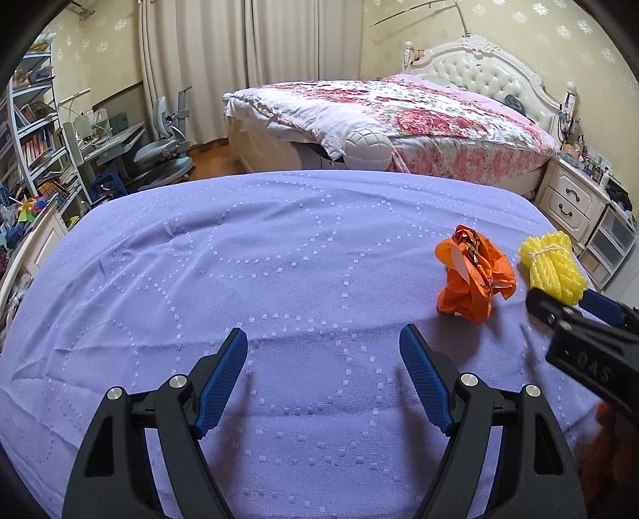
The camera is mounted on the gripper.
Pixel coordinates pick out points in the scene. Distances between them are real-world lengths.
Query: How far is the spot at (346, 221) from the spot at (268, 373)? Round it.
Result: Approximately 6 inches.
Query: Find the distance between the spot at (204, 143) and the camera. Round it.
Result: Approximately 87 inches.
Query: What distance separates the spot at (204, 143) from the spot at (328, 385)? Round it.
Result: Approximately 113 inches.
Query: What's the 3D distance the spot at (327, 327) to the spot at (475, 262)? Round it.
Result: Approximately 4 inches.
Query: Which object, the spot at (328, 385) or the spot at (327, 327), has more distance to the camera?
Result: The spot at (327, 327).
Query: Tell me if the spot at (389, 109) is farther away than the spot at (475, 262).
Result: Yes.
